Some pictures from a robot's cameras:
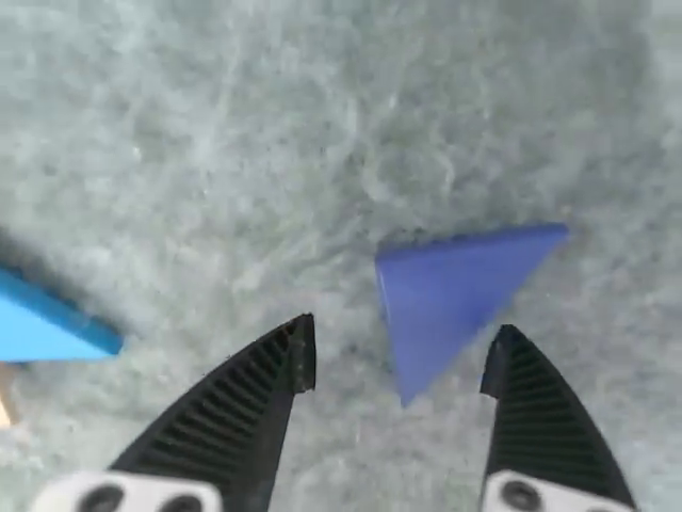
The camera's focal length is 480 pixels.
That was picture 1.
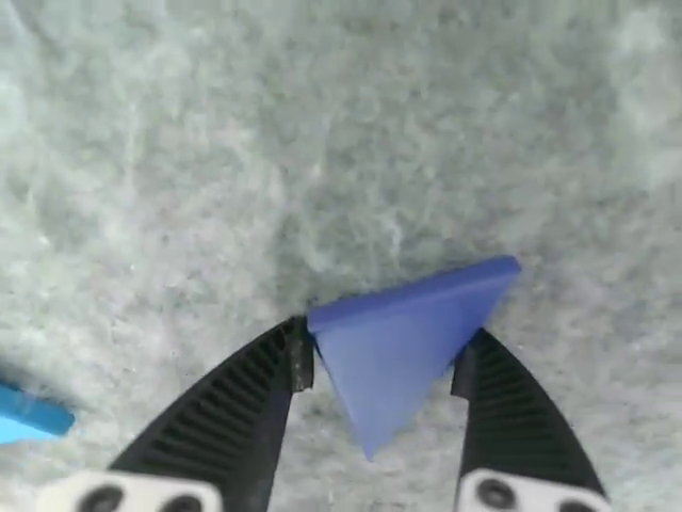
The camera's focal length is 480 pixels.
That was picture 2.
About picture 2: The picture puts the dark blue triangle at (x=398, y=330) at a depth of 10.9 cm.
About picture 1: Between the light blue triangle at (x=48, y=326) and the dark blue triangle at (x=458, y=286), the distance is 11.5 cm.
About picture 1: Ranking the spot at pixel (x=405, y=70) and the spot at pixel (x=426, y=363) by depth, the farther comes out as the spot at pixel (x=426, y=363).
